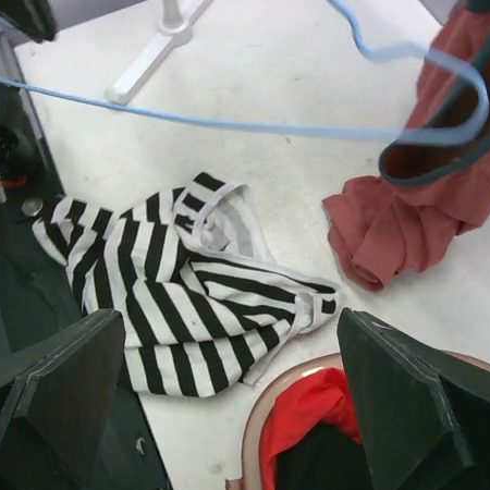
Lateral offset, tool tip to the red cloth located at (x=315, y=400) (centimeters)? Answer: 8.5 centimetres to the right
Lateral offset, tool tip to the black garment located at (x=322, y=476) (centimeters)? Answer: 9.3 centimetres to the right
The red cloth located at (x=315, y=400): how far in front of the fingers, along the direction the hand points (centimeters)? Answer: approx. 8.6 centimetres
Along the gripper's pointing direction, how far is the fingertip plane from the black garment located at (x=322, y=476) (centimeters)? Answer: approx. 2.7 centimetres
